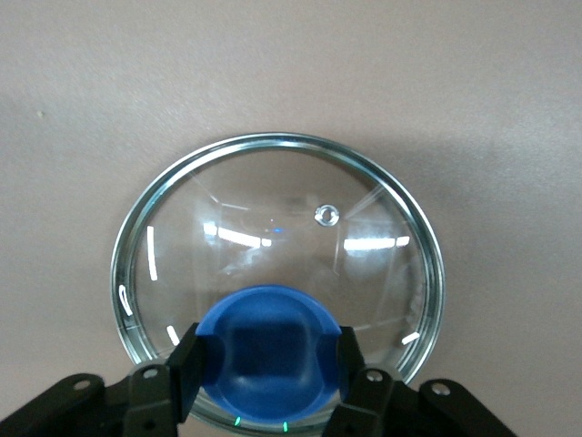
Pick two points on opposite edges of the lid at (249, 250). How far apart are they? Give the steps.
Physical span ~ 17.2 cm
Opposite edges: (116, 241), (441, 264)
Apparent span = sqrt((441 - 116)**2 + (264 - 241)**2) = 326 px
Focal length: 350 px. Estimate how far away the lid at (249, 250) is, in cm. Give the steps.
Distance from the camera = focal length * physical span / apparent span = 350 * 17.2 / 326 = 18.5 cm
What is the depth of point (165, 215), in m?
0.183
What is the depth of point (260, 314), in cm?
14.0
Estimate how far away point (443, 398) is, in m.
0.102
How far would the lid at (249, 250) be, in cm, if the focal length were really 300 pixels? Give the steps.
Distance from the camera = focal length * physical span / apparent span = 300 * 17.2 / 326 = 15.8 cm
